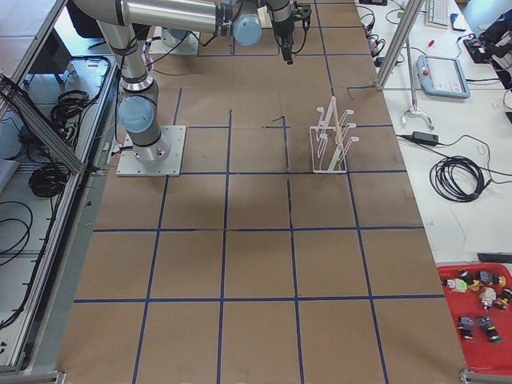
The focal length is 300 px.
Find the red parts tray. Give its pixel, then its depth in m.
(478, 295), 1.002 m
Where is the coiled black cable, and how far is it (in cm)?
(458, 178), 123.6 cm
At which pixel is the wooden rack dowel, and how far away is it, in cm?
(340, 147), 102.9 cm
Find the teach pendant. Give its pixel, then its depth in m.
(442, 76), 1.519 m
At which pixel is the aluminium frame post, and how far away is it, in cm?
(410, 17), 110.4 cm
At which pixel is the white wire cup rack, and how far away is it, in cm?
(329, 148), 122.5 cm
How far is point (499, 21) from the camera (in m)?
1.891
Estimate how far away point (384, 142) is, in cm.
125.1
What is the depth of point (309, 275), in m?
0.978
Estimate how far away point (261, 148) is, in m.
1.241
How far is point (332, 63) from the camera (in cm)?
150.1
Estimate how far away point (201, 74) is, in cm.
146.2
